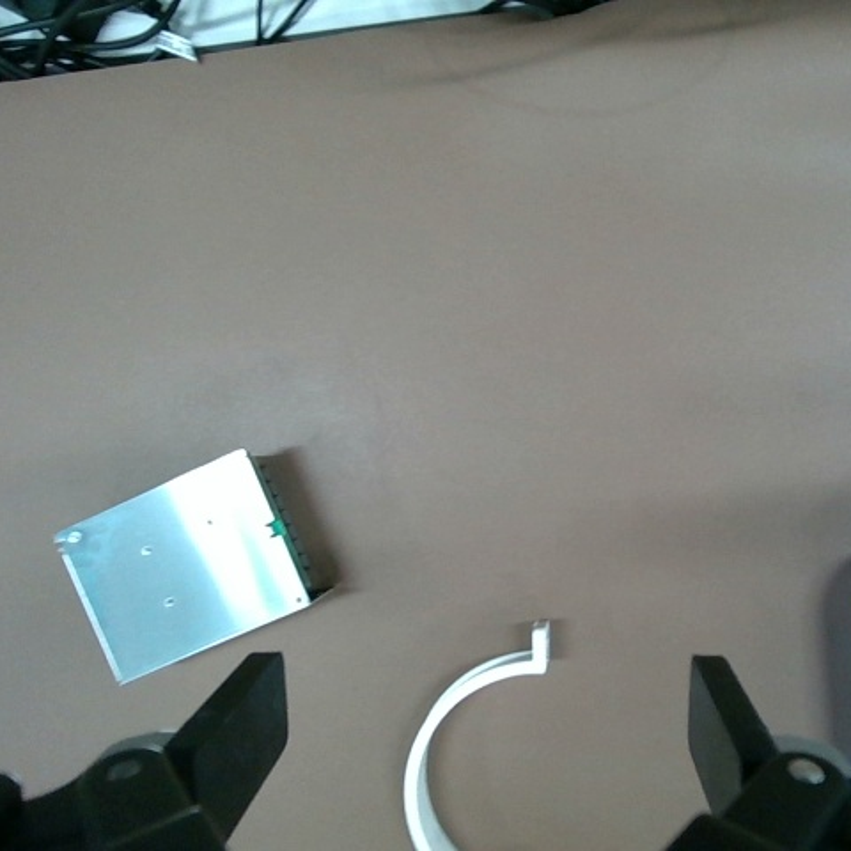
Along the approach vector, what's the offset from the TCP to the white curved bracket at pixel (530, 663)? 8.9 inches
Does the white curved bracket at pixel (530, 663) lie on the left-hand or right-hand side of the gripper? right
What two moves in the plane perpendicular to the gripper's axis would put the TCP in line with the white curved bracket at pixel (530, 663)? right 0.4 inches, down 3.6 inches
